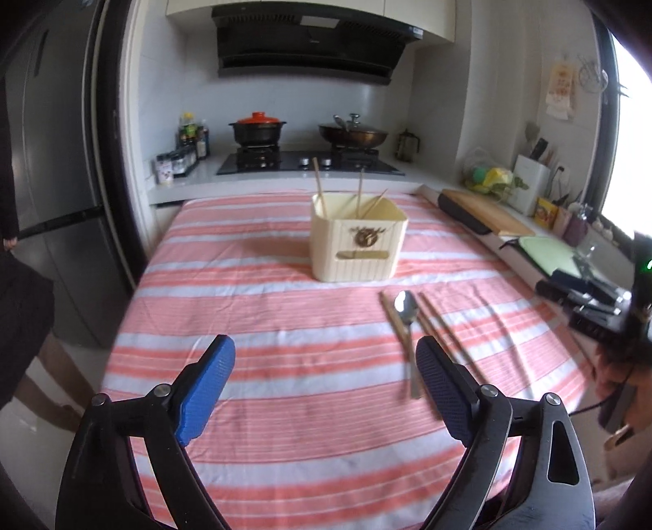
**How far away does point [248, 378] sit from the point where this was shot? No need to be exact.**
Somewhere near 0.29 m.

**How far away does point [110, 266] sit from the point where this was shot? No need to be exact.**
Somewhere near 0.72 m.

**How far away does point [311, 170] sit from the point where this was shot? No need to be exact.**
Somewhere near 0.89 m.

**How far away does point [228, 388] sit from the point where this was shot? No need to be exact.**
Somewhere near 0.27 m.

